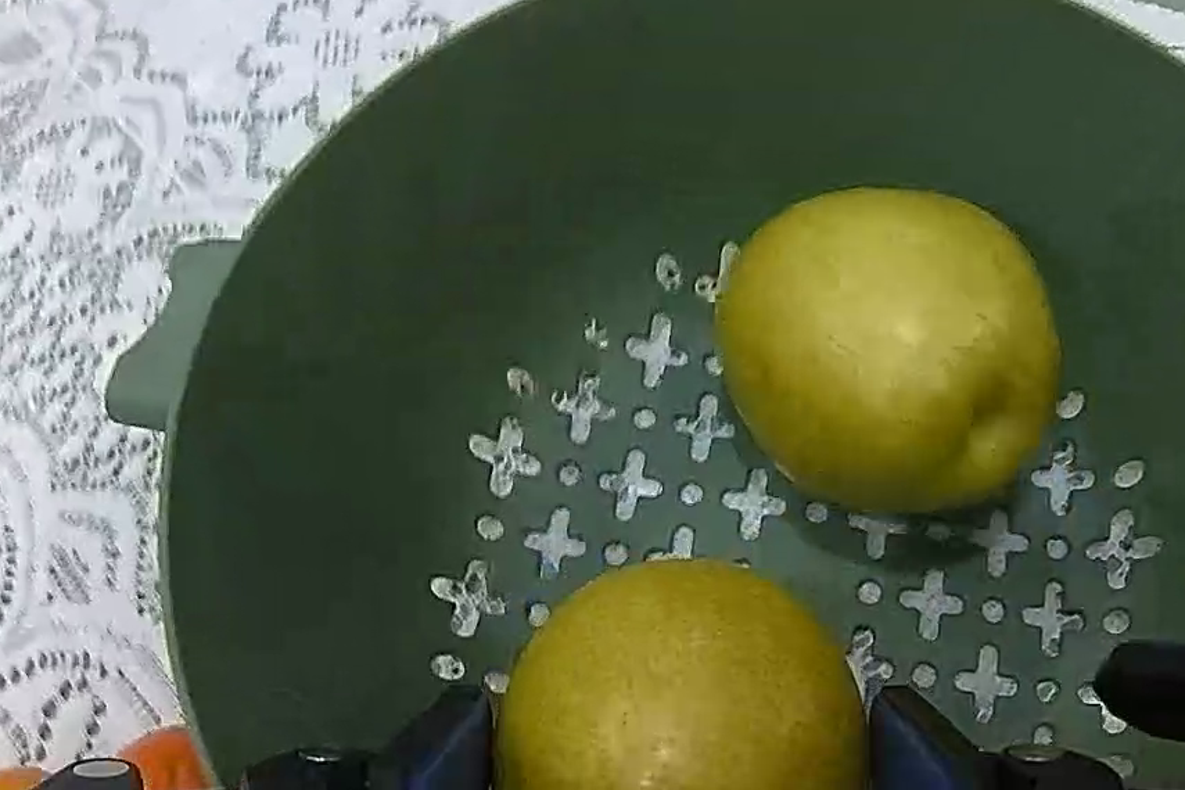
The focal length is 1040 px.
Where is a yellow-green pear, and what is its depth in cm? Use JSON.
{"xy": [682, 771], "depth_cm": 13.1}
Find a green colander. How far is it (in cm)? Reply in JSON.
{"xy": [351, 312], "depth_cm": 17.3}
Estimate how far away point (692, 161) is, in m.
0.210
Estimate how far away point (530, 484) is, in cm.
22.2
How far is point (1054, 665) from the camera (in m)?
0.205
